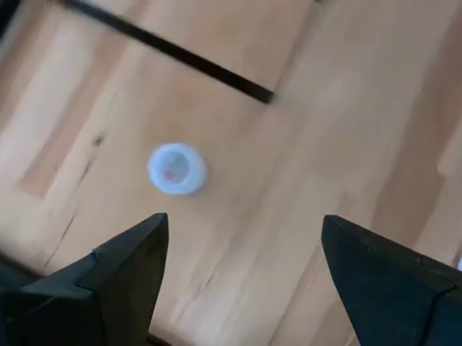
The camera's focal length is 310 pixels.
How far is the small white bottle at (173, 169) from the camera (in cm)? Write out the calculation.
Physical span ≈ 4.7 cm
Edges: (148, 169), (206, 169)
Span in the image = 206 - 148 = 58 px
Distance from the camera = focal length * physical span / span in the image = 310 * 4.7 / 58 = 25.1 cm
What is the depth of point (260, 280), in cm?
25.3
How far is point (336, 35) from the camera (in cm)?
25.6
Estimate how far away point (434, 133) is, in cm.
25.3
